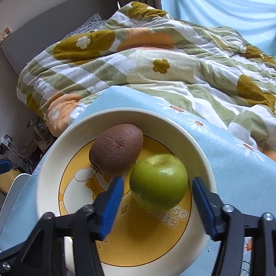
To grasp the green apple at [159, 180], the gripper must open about 2.0 inches.
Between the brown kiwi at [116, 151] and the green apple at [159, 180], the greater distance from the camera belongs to the brown kiwi.
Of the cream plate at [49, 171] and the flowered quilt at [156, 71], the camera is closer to the cream plate.
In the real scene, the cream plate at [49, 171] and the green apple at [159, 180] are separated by 5.5 inches, point to point.
